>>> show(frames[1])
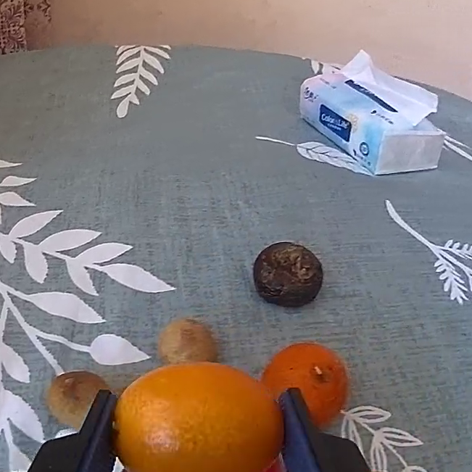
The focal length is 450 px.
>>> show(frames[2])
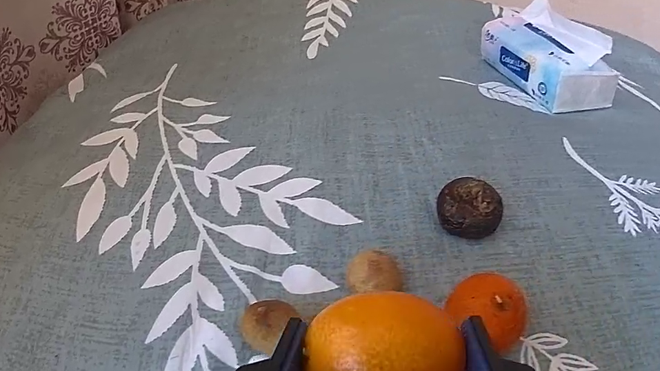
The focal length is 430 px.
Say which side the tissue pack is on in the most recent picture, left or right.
Right.
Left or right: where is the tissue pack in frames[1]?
Right.
